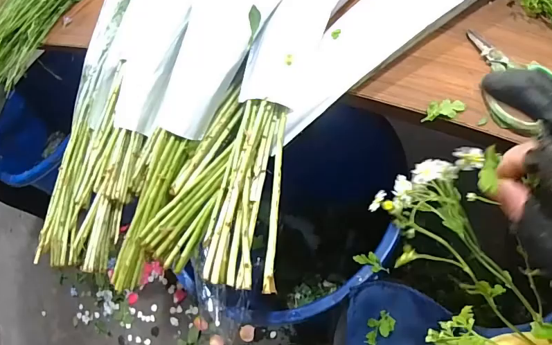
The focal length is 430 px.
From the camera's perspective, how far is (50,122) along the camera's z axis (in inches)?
51.49

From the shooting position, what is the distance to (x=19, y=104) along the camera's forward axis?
1.293 meters

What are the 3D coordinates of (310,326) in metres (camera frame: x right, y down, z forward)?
(0.084, 0.404, 1.065)

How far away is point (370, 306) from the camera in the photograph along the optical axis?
0.529 metres

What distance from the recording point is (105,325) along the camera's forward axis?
1297 millimetres

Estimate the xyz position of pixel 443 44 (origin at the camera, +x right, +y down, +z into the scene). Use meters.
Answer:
(0.193, -0.161, 0.469)

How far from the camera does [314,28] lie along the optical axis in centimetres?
46.3

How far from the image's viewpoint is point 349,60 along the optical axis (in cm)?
45.2

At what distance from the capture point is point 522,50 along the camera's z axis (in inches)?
17.02

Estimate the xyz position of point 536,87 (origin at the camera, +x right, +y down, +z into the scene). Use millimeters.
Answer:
(141, -53, 203)

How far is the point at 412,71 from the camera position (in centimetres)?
46.0

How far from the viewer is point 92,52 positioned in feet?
2.013
